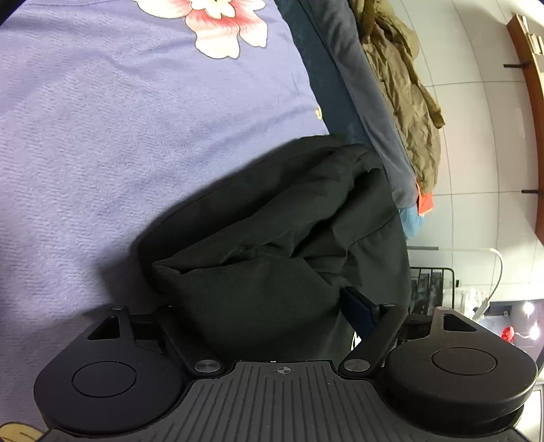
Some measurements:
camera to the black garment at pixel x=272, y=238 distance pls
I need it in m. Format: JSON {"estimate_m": 0.131}
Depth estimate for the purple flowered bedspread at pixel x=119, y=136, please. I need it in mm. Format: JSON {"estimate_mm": 111}
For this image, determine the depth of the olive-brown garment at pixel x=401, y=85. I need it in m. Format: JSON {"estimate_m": 0.590}
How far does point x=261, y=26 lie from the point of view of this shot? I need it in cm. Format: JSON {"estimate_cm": 20.7}
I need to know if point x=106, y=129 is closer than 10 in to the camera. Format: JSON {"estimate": true}
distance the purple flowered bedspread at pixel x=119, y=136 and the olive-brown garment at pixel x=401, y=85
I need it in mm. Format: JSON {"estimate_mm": 742}
